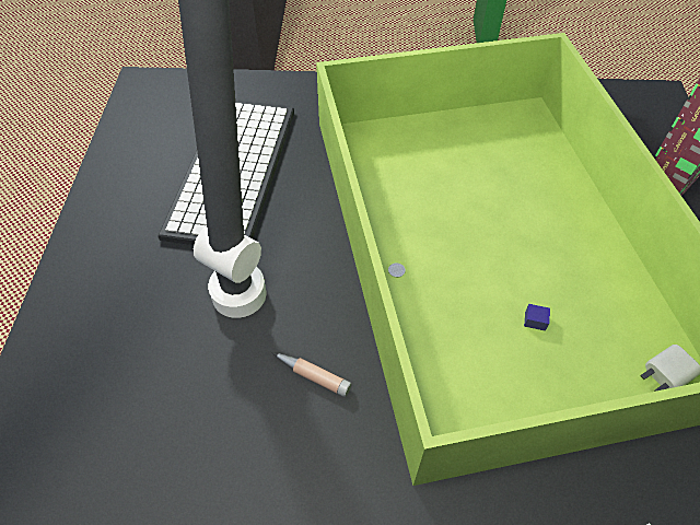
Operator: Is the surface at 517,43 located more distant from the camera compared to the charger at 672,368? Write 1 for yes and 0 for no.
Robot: 1
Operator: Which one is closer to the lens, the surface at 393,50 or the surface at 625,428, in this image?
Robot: the surface at 625,428
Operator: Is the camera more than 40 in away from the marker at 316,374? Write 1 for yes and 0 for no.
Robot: 0
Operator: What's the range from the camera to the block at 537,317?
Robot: about 29.6 in
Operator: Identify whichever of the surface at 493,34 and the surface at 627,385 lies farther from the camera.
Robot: the surface at 493,34
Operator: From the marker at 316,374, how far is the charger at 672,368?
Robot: about 16.6 in
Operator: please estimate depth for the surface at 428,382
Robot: about 28.3 in
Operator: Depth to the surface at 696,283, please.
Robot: about 28.6 in
